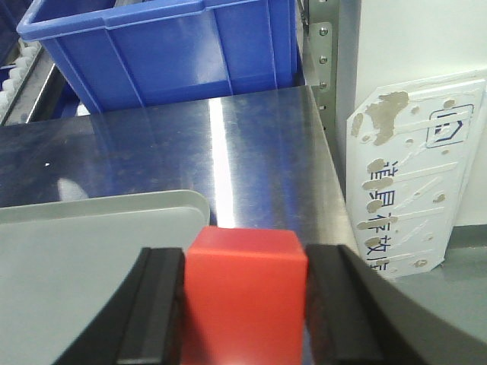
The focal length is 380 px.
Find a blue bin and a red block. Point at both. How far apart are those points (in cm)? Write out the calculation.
Blue bin: pixel (154, 52), depth: about 49.1 cm
Red block: pixel (246, 274), depth: about 10.0 cm
Difference across the image: about 21.3 cm
Depth difference = 49.1 - 10.0 = 39.1 cm
Straight-line distance = sqrt(difference across the image^2 + depth difference^2) = sqrt(21.3^2 + 39.1^2) = 44.5 cm
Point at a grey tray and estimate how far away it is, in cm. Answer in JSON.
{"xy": [68, 254], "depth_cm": 36.0}
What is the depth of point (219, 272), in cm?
10.0
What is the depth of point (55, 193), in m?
0.442
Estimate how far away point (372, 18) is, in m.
0.670
